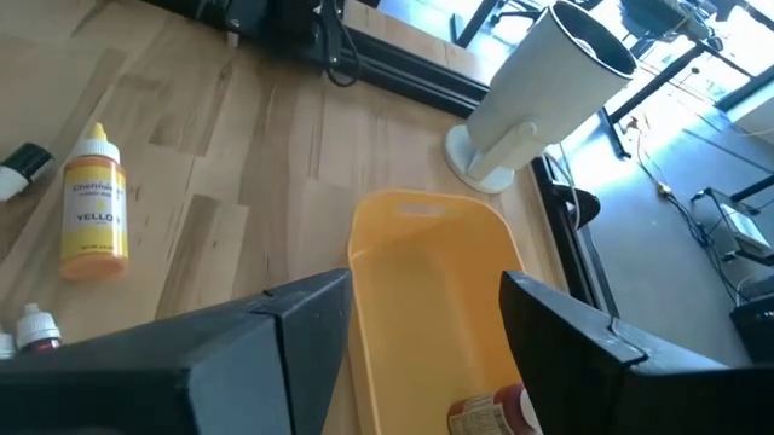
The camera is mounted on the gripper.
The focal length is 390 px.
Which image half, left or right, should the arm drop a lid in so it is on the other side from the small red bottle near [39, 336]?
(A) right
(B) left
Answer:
(A) right
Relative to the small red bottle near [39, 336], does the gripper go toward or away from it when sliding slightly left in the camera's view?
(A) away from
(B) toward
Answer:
(B) toward
